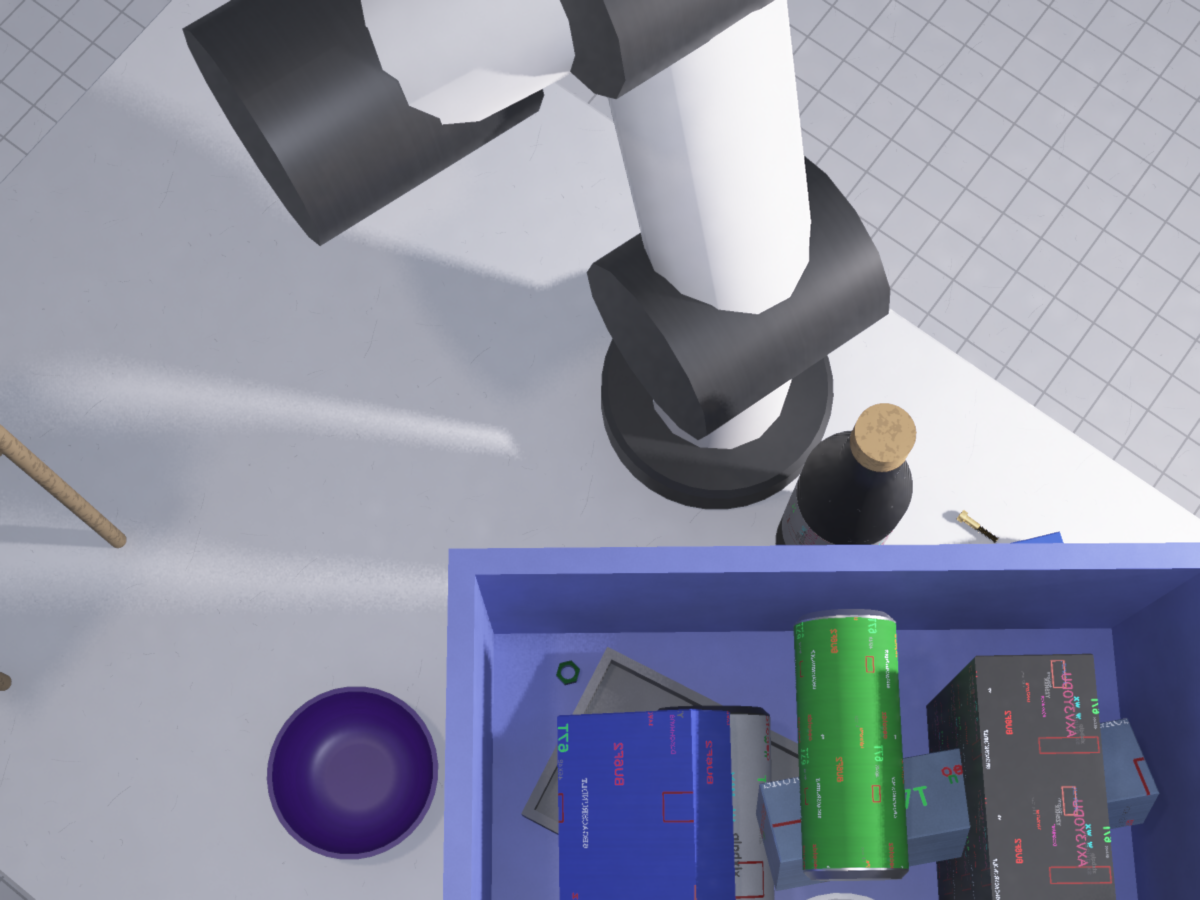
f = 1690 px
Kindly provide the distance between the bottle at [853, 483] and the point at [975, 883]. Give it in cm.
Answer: 21.1 cm.
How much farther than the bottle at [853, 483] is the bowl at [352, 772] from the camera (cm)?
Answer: 13.5 cm.
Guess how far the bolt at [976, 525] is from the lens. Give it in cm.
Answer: 103.7 cm.
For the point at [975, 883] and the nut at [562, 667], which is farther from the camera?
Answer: The nut at [562, 667].
